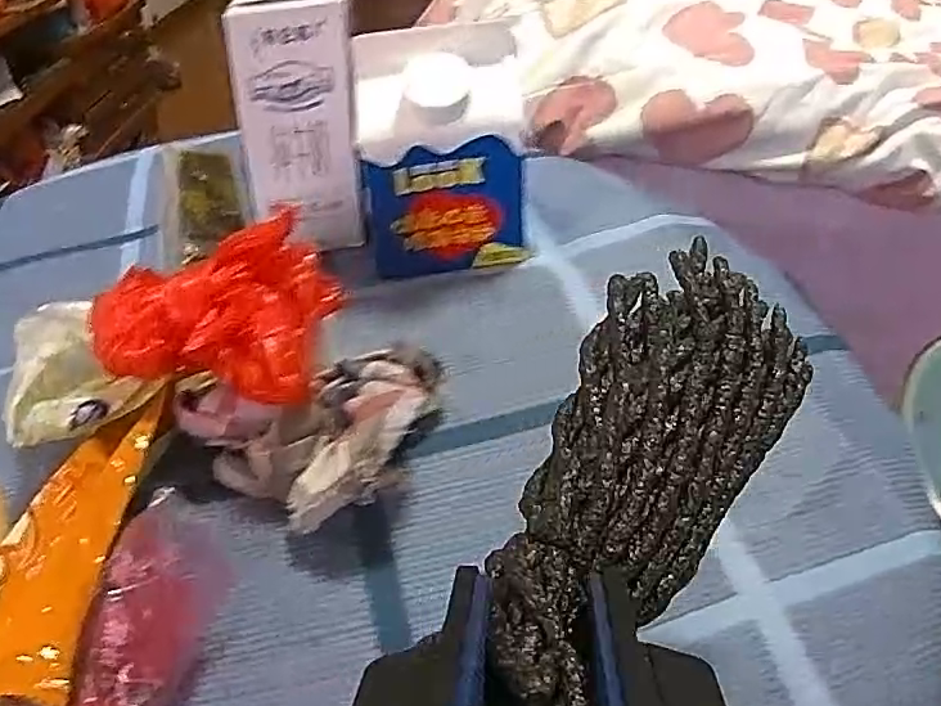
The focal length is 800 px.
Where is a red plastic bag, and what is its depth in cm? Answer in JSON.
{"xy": [219, 324], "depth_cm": 24.1}
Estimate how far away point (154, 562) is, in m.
0.194
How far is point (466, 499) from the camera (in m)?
0.267
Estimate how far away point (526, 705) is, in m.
0.117
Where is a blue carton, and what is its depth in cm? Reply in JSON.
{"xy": [444, 183], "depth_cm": 34.2}
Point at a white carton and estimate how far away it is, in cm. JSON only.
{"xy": [292, 106], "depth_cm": 33.5}
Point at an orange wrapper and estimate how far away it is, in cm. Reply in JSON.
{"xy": [45, 556], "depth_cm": 20.2}
